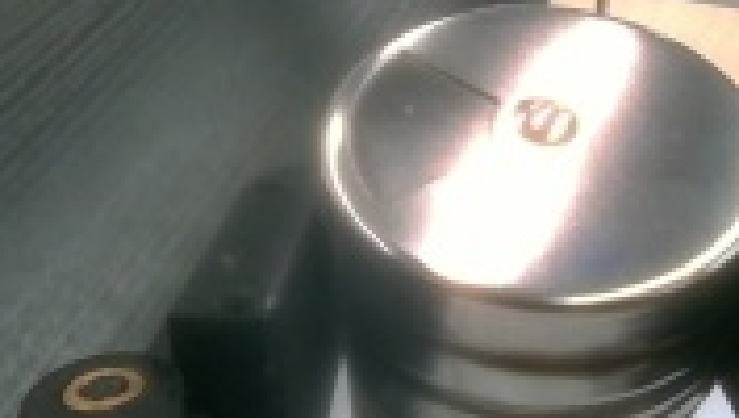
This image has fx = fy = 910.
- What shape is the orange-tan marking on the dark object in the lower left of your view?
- An oval ring
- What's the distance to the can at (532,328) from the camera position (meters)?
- 0.062 metres
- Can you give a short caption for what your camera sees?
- Shiny metal container beside dark objects
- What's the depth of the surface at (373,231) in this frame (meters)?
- 0.065 metres
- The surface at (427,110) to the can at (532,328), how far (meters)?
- 0.021 metres
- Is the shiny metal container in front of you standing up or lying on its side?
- It is standing upright.
